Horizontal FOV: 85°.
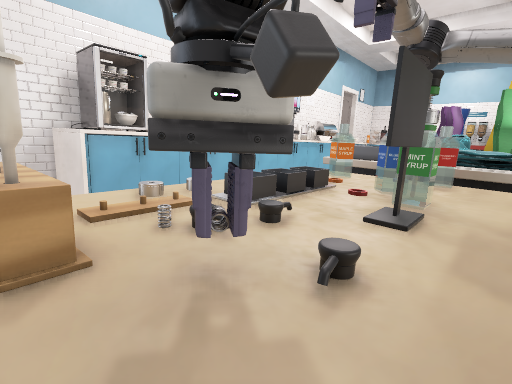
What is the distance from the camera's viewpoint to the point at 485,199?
63.1cm

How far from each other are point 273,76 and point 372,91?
29.762 ft

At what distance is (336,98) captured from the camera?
6506 millimetres

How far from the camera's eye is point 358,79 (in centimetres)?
722.0

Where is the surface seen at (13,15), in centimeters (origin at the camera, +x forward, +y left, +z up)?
(226.9, 198.1, 144.2)

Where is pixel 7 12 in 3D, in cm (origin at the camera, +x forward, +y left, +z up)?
(224.2, 200.5, 144.8)

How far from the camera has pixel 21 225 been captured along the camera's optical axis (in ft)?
0.645

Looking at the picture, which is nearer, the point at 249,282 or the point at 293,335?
the point at 293,335

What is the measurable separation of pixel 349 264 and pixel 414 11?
73.5cm

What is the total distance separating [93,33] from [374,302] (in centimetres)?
341.8

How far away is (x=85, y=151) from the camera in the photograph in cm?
212.8

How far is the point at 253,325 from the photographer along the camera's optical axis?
0.170 m

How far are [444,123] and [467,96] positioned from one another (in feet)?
20.404

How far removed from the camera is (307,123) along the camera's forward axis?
5764 mm

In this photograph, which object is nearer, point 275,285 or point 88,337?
point 88,337

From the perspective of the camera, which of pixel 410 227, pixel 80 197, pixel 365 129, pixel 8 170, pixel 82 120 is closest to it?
pixel 8 170

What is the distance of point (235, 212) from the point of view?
20.0 cm

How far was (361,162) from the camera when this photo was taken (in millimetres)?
1019

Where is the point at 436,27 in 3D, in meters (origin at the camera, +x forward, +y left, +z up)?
(0.724, -0.470, 0.428)

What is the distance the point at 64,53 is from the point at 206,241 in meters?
3.130

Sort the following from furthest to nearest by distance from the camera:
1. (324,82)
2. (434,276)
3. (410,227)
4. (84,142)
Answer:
(324,82)
(84,142)
(410,227)
(434,276)

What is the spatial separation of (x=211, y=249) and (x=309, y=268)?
3.88 inches

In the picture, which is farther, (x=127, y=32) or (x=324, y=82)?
(x=324, y=82)
